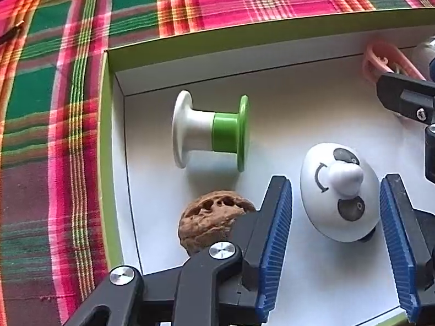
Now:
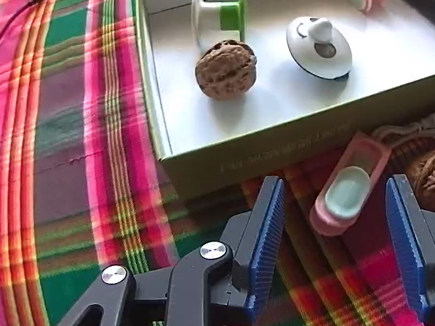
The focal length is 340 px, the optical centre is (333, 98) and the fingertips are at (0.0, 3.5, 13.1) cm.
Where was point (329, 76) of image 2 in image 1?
[351, 239]
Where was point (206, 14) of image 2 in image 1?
[194, 132]
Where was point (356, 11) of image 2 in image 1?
[391, 115]
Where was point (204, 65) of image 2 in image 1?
[189, 235]
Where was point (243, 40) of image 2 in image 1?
[242, 176]
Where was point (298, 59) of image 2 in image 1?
[314, 220]
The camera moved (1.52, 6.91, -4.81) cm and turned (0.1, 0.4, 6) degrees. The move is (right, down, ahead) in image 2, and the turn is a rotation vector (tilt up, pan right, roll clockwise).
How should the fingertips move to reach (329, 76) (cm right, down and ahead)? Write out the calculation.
Match in image 1: (351, 239)
Lens distortion: noticeable, but triangulation still works here
Without the rotation = (351, 239) rotated by (-0.1, -0.4, -6) degrees = (363, 237)
Shift in y = 237 - 76 = 161 px
Pixels from centre = 237 - 98 = 139 px
Depth = (focal length * move down - pixels from centre * move ahead) / shift = (340 * 6.91 - 139 * (-4.81)) / 161 = (2349.4 - (-668.59)) / 161 = 3017.99 / 161 = 18.7 cm
Right of the camera = (x - centre x) * depth / focal length = (329 - 333) * 18.7 / 340 = -0.2 cm
Down from the camera = (y - centre y) * depth / focal length = (76 - 98) * 18.7 / 340 = -1.2 cm
Offset = (right, down, depth) - fingertips = (-0.2, -1.2, 18.7) - (0.0, 3.5, 13.1) = (-0.2, -4.7, 5.6) cm
If I closed now, would that point be between the fingertips? no
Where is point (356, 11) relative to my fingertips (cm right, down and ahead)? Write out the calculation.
Match in image 1: (391, 115)
Lens distortion: small
Without the rotation = (391, 115) rotated by (-0.1, -0.4, -6) degrees = (390, 110)
Shift in y = 110 - 11 = 99 px
Pixels from centre = 110 - 98 = 12 px
Depth = (focal length * move down - pixels from centre * move ahead) / shift = (340 * 6.91 - 12 * (-4.81)) / 99 = (2349.4 - (-57.72)) / 99 = 2407.12 / 99 = 24.3 cm
Right of the camera ≈ 1.7 cm
Down from the camera ≈ -6.4 cm
Offset = (right, down, depth) - fingertips = (1.7, -6.4, 24.3) - (0.0, 3.5, 13.1) = (1.7, -9.9, 11.2) cm
If I closed now, would that point be between the fingertips? no
